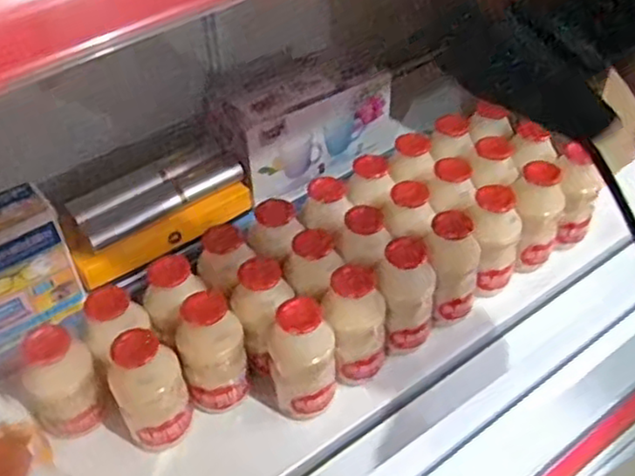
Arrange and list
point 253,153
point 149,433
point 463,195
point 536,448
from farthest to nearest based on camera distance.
point 536,448 → point 253,153 → point 463,195 → point 149,433

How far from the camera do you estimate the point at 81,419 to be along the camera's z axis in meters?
0.46

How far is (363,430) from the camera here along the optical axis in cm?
50.3

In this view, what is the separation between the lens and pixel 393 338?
0.50 m

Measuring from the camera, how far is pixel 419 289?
0.49 m

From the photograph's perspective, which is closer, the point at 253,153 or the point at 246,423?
the point at 246,423

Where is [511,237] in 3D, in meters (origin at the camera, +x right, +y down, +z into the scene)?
(0.152, 0.000, 0.529)

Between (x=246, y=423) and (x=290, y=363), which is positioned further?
(x=246, y=423)

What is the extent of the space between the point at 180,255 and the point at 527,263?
0.29 metres

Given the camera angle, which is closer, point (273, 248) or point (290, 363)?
point (290, 363)

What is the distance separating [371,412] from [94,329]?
0.21 metres

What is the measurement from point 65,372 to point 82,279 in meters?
0.12

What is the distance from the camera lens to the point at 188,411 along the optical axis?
456 mm

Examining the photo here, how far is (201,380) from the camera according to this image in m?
0.46

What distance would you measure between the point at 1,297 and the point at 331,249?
9.94 inches

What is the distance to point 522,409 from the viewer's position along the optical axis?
88.1 centimetres

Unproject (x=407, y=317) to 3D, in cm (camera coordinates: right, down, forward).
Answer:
(6.6, 5.8, 49.0)

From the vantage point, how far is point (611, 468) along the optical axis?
0.85 metres

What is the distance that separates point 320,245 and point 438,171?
12.3 centimetres

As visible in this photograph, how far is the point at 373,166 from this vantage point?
553 mm

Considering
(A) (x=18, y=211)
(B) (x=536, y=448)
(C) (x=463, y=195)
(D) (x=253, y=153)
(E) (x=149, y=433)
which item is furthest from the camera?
(B) (x=536, y=448)

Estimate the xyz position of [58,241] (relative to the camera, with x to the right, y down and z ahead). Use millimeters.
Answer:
(-197, 2, 506)

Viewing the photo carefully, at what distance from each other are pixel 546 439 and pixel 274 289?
58.7 cm
